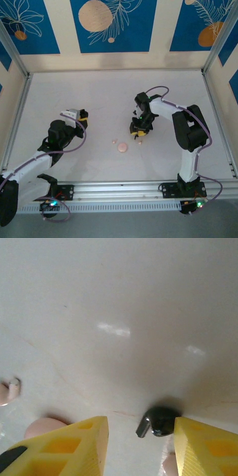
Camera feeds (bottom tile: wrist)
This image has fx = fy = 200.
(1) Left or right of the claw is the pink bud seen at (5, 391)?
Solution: left
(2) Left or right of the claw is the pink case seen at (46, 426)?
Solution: left
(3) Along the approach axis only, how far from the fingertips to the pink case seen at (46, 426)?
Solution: about 3.4 cm
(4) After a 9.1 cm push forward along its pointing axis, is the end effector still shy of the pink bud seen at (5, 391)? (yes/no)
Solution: no
